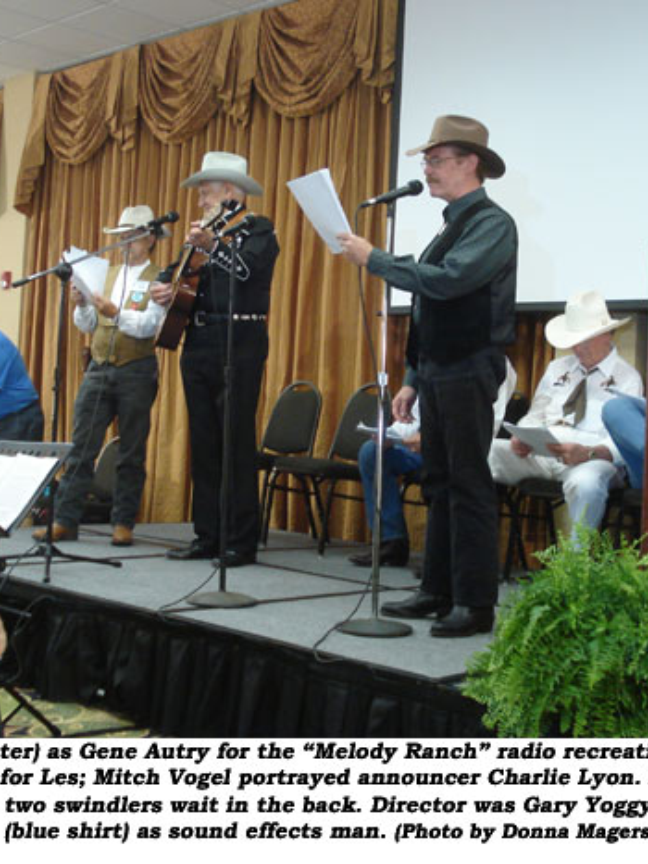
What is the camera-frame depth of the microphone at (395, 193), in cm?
286.1
